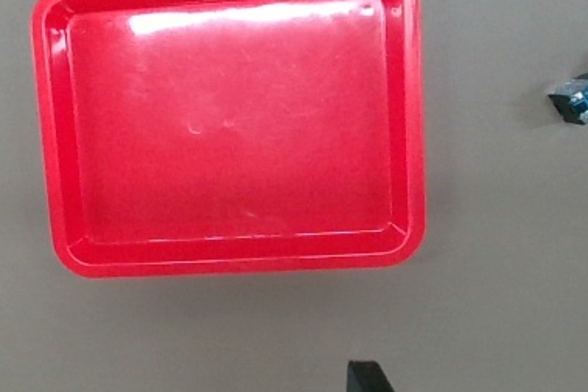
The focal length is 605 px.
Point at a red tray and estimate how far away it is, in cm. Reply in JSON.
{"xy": [227, 116], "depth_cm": 54.7}
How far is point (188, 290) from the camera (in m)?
0.575
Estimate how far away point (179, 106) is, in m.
0.550
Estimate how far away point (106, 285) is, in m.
0.581
